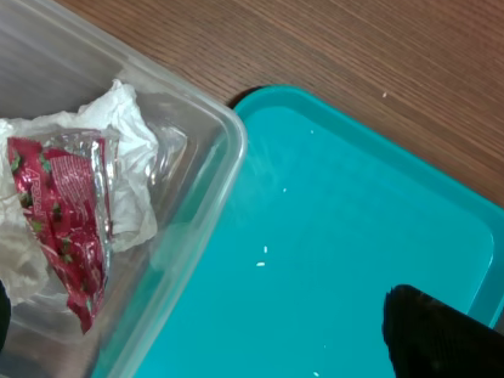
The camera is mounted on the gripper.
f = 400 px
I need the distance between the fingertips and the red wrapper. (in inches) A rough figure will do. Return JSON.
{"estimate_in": 7}
